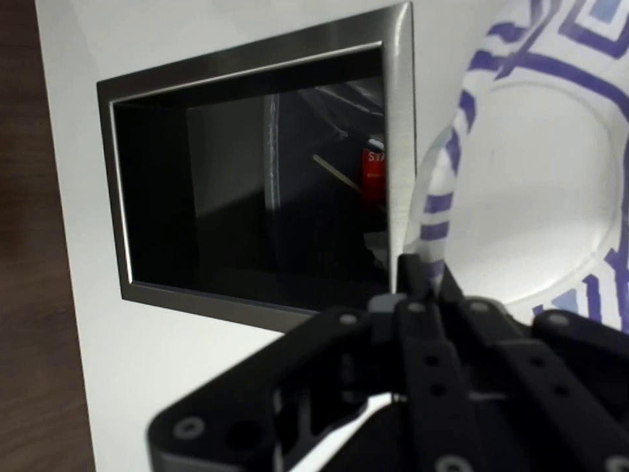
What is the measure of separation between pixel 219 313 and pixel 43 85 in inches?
11.32

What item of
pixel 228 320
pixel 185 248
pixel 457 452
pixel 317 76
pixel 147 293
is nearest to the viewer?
pixel 457 452

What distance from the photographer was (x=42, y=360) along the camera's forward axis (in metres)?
0.48

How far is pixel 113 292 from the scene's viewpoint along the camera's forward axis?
450 mm

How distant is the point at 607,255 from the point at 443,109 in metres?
0.10

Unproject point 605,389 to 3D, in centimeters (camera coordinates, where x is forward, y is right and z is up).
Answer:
(10.7, 6.6, -3.5)

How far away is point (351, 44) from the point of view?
10.27 inches

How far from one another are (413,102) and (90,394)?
17.88 inches

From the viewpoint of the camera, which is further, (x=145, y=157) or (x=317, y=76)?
(x=145, y=157)

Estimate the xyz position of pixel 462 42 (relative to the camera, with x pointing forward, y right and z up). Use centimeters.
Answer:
(22.6, 7.0, 9.2)

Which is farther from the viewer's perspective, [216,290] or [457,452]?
[216,290]

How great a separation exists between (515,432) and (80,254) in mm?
468

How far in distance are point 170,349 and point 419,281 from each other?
1.041 feet

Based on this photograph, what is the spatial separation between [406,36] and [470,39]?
1.29 inches

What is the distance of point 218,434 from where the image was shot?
0.09 metres

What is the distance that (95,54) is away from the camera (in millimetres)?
410

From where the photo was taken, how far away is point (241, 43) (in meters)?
0.31

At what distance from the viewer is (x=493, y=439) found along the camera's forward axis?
8.3cm

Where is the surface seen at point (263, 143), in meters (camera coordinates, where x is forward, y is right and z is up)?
(0.558, -0.058, 0.106)

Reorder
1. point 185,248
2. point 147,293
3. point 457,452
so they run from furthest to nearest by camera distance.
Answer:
point 185,248
point 147,293
point 457,452

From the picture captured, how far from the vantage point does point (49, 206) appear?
1.535 feet

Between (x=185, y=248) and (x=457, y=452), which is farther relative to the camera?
(x=185, y=248)

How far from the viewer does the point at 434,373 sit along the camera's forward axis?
9.3 cm
